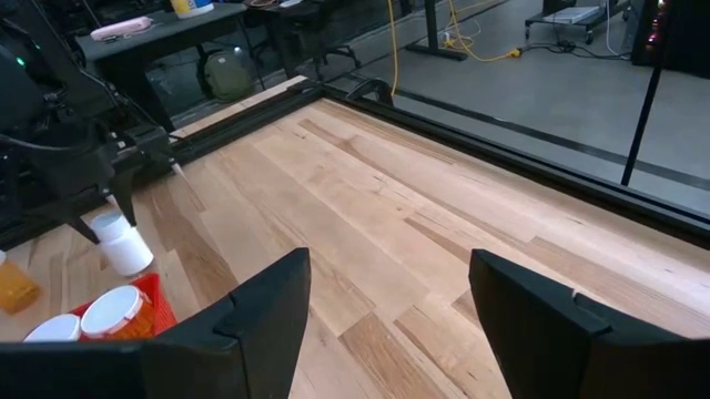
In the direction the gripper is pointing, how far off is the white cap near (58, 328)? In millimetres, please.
133 mm
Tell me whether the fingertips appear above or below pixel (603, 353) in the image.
above
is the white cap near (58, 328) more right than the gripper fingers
no
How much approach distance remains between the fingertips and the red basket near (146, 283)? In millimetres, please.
182 mm
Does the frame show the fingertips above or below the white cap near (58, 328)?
above
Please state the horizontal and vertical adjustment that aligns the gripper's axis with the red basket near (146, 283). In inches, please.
left 8.2 in, down 5.1 in
